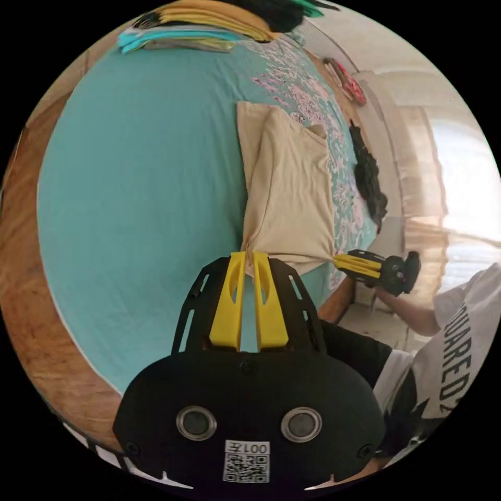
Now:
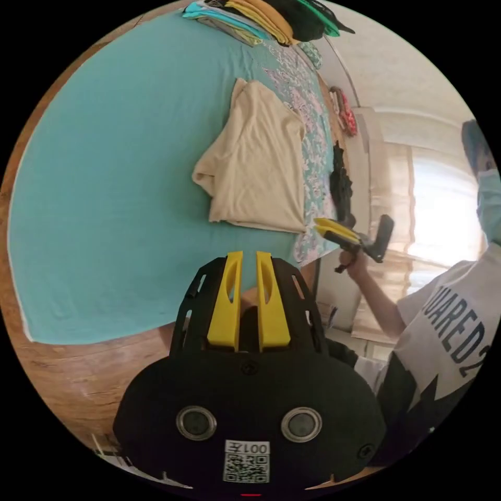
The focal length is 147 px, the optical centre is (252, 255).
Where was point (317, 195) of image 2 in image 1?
[345, 206]
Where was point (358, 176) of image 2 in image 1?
[380, 149]
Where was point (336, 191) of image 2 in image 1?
[363, 186]
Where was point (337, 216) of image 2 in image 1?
[369, 211]
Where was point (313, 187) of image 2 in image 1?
[341, 200]
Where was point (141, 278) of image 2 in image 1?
hidden
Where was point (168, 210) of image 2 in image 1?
hidden
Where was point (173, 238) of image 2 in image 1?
hidden
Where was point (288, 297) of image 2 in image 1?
on the gripper
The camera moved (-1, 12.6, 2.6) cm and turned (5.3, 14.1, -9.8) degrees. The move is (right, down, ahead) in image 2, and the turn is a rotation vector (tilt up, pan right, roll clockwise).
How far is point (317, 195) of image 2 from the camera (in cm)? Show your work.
Match in image 1: (345, 206)
Lens distortion: too large to triangulate
Estimated depth ≈ 42.8 cm
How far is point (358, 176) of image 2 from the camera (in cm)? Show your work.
Match in image 1: (380, 149)
Lens distortion: too large to triangulate
Estimated depth ≈ 125.6 cm
